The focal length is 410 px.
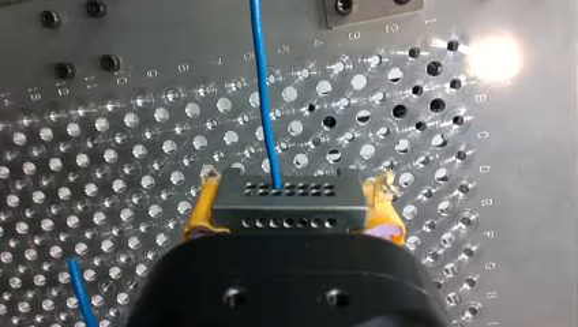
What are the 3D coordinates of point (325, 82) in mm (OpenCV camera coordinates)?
(21, -49, 234)

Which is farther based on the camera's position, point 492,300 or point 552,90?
point 492,300

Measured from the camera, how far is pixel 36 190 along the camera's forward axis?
0.909 ft

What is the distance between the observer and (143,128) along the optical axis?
0.256m

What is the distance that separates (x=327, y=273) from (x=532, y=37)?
0.202 m

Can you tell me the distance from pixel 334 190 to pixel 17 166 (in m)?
0.250

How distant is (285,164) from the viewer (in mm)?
250

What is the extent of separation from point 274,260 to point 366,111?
0.559 ft

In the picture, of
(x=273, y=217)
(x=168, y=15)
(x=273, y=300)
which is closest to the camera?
(x=273, y=300)

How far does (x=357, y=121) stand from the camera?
0.237 meters

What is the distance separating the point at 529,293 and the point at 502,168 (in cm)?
8.2

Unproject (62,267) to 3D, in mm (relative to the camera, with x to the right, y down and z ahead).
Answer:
(-160, 70, 290)

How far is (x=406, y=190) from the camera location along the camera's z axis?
0.797 ft

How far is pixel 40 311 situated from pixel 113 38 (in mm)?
207

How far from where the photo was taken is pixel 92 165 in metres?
0.267

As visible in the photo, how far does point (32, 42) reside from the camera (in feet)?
0.826

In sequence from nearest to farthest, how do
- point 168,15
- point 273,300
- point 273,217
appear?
point 273,300
point 273,217
point 168,15

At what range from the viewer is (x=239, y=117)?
247 millimetres

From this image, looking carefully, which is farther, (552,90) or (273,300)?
(552,90)

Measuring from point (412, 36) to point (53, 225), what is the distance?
0.261 meters

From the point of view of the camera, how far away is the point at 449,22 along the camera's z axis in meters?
0.217

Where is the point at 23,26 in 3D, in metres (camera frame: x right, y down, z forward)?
(-0.162, -0.087, 0.250)
